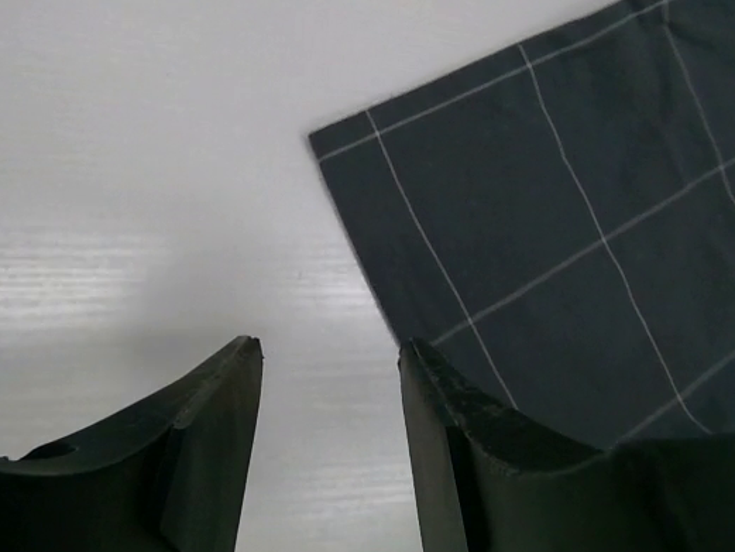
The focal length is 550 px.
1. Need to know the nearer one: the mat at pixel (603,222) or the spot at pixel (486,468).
It's the spot at pixel (486,468).
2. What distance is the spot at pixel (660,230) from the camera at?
It's roughly 0.282m from the lens.
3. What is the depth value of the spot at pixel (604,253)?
0.270m, roughly.
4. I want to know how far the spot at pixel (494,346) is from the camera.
Somewhere near 0.250m.
